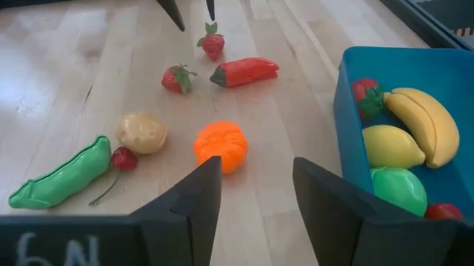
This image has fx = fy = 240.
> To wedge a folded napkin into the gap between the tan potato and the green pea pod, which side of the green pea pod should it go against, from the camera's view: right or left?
right
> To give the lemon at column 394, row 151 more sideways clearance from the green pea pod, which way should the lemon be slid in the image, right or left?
right
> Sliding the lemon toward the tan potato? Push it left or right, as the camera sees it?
left
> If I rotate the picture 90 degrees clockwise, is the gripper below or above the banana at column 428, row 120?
above
